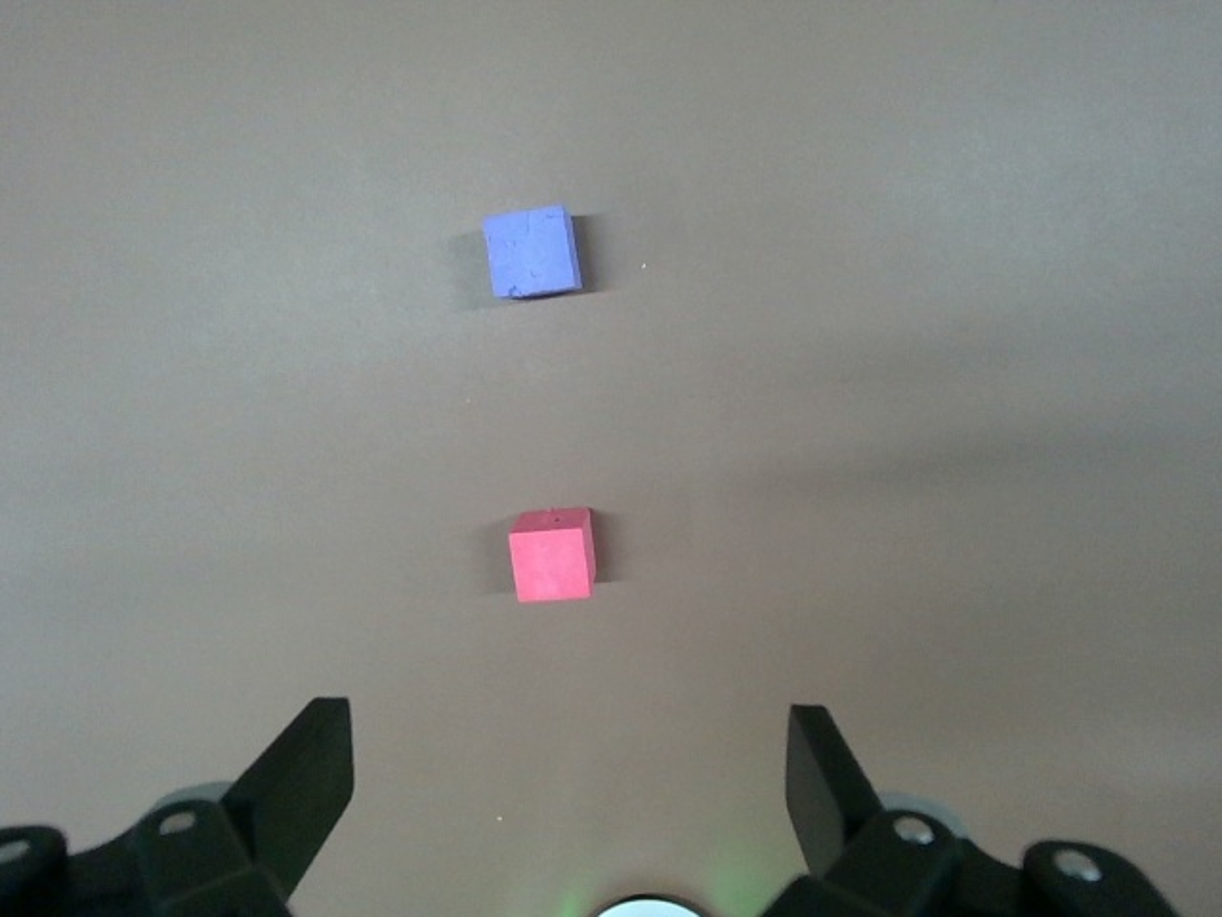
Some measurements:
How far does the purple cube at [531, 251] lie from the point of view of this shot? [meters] 0.543
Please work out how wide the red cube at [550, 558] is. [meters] 0.067
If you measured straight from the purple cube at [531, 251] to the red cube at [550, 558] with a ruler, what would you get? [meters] 0.237
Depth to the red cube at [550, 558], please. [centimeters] 59.2
